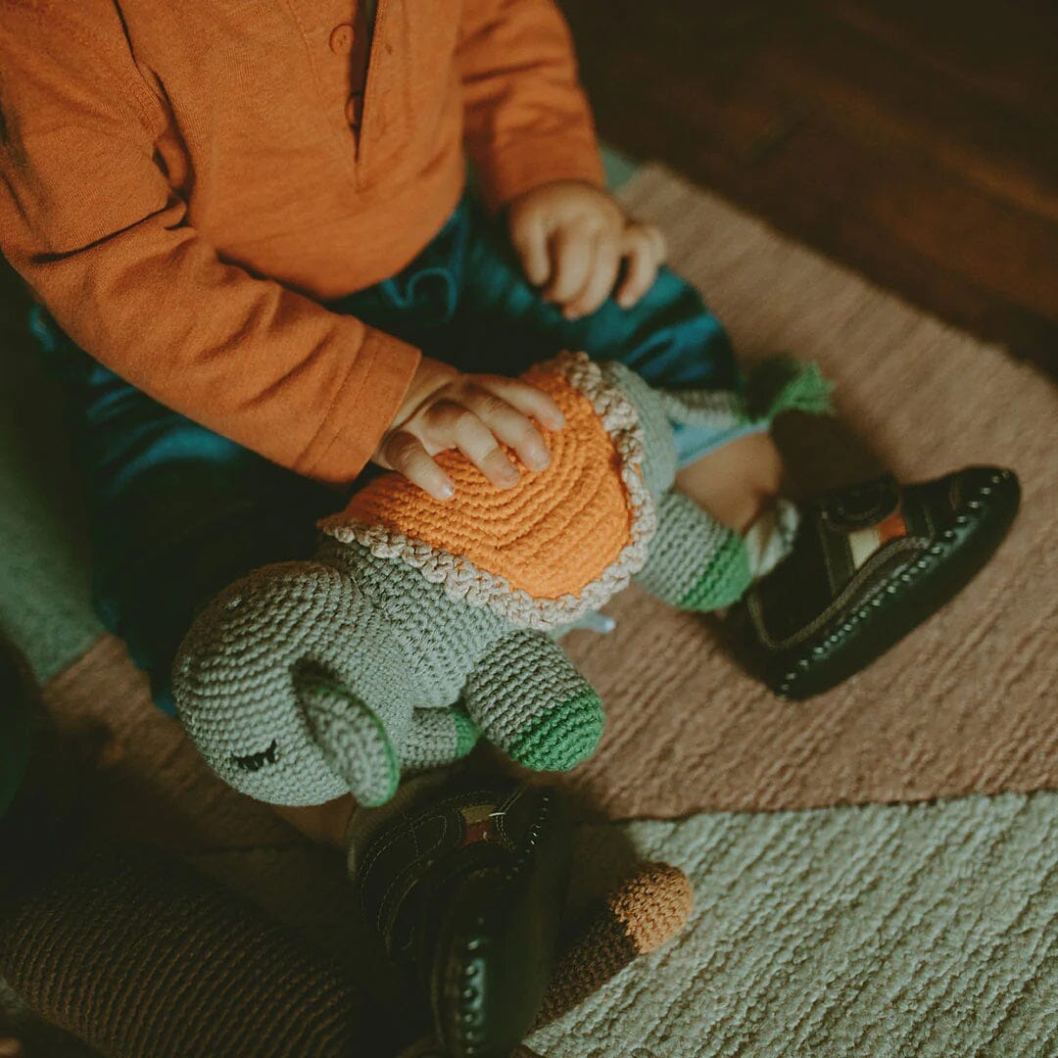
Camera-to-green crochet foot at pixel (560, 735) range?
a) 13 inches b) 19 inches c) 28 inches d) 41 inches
b) 19 inches
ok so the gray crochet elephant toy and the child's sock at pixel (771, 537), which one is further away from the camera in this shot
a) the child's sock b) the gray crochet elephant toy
a) the child's sock
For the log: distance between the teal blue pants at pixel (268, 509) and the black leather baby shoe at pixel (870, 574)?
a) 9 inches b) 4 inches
a) 9 inches
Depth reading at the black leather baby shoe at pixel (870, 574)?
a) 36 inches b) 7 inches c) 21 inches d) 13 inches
c) 21 inches
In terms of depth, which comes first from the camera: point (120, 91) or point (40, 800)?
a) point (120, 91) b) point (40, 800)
a) point (120, 91)
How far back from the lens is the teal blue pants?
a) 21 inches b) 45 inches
a) 21 inches
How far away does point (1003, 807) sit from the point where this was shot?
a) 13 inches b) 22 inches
b) 22 inches
